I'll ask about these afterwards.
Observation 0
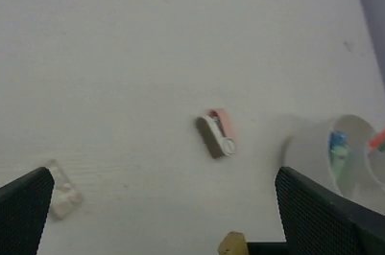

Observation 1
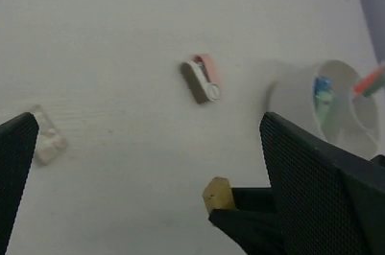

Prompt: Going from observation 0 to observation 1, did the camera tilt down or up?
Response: Down.

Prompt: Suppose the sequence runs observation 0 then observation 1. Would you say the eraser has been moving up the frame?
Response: Yes.

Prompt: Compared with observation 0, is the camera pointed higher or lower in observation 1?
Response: Lower.

